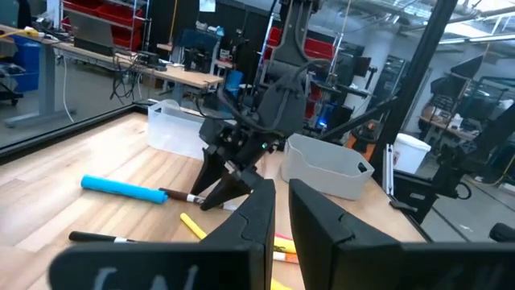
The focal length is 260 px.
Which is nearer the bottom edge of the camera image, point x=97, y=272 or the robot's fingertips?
point x=97, y=272
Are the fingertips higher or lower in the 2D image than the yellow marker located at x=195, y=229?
higher
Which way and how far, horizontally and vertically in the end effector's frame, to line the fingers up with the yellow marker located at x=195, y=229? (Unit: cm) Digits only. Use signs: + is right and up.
-9.7, -16.8
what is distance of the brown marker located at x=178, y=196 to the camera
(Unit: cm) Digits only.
41.0
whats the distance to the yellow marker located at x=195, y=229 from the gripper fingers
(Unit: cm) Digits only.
27.5
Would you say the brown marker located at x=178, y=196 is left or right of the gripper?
left
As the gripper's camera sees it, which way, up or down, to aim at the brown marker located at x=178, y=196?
down
